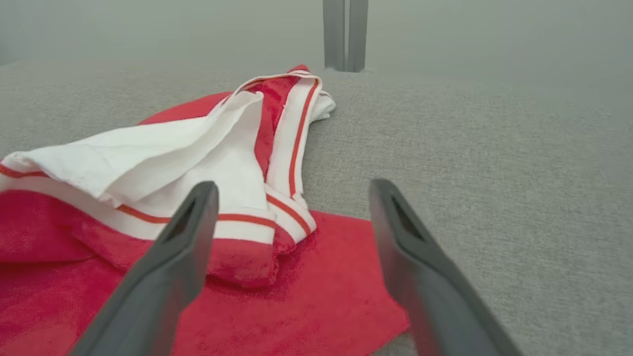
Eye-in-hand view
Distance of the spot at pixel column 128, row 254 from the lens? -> 179mm
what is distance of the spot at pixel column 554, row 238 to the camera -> 215mm
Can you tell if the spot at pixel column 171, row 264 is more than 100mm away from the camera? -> no
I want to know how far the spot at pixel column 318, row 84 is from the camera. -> 297mm
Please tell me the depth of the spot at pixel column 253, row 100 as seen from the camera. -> 233mm
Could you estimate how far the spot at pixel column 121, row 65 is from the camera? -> 445mm
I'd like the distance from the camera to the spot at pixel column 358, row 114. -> 323mm
